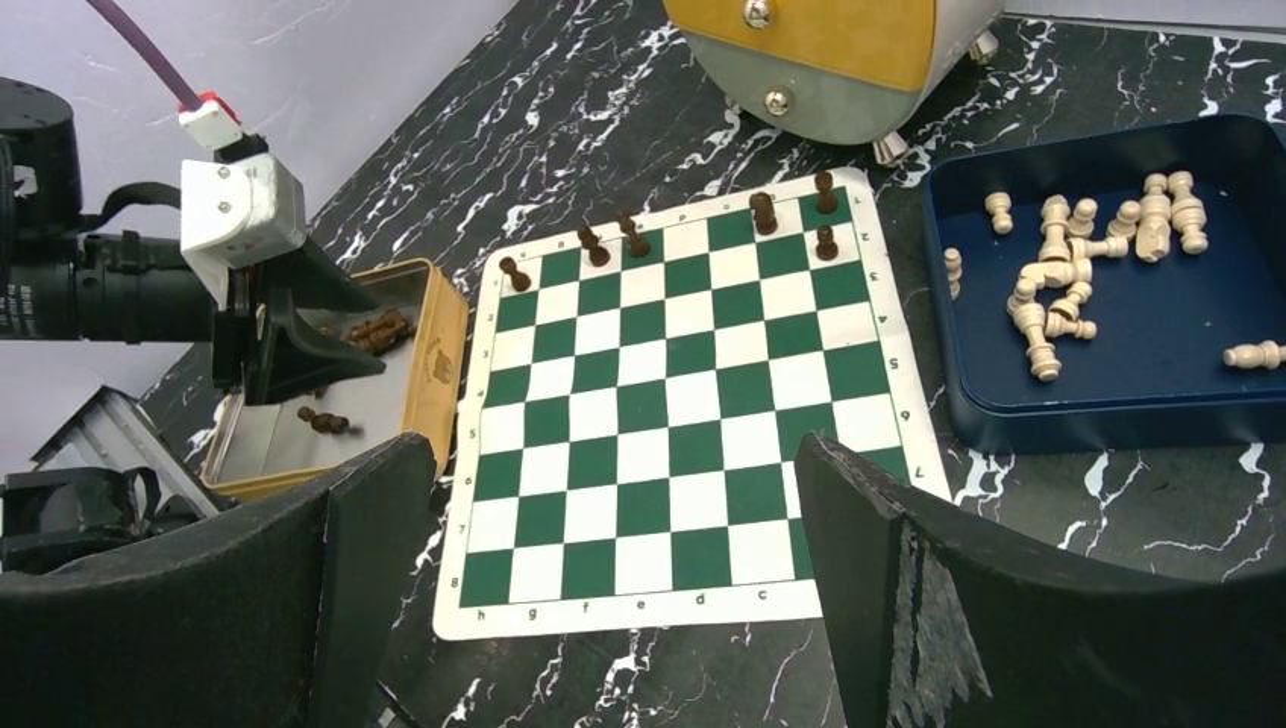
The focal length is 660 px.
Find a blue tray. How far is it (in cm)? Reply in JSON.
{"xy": [1171, 401], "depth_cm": 31.7}
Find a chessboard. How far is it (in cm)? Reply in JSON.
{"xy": [689, 329], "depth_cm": 49.0}
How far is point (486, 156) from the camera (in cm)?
68.1
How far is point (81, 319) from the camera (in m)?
0.325
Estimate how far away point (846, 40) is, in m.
0.413
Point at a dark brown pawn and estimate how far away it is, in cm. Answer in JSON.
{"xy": [520, 279], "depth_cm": 56.0}
